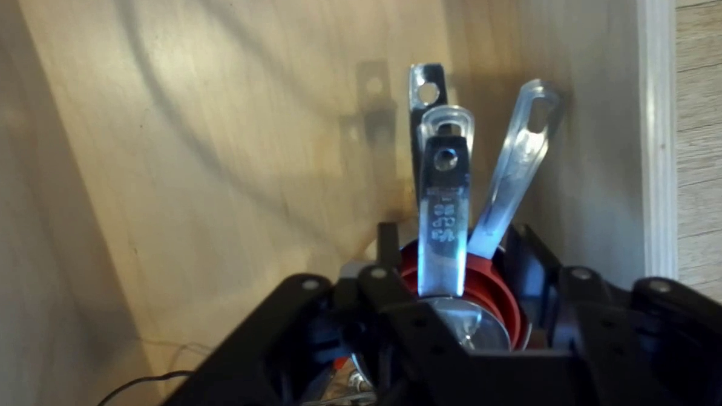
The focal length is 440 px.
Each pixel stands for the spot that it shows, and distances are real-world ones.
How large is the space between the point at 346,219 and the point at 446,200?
85 millimetres

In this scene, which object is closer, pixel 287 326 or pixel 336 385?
pixel 287 326

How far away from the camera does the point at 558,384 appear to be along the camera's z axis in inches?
3.38

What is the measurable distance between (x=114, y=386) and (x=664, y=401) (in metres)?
0.263

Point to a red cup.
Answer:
(489, 281)

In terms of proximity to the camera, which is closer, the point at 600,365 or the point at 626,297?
the point at 600,365

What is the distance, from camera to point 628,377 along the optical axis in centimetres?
7.7

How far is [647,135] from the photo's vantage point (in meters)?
0.138

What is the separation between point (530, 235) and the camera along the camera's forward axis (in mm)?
152

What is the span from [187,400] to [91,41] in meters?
0.190

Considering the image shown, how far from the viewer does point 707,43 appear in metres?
0.950

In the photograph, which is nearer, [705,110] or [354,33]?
[354,33]

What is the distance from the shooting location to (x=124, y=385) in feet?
0.810

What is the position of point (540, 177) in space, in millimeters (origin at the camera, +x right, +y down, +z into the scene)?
(91, -13, 223)

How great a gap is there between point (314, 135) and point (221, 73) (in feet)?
0.173

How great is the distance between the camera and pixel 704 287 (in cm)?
110.1

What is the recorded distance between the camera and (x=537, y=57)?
208 millimetres

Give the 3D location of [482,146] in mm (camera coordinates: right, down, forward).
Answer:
(65, -30, 236)
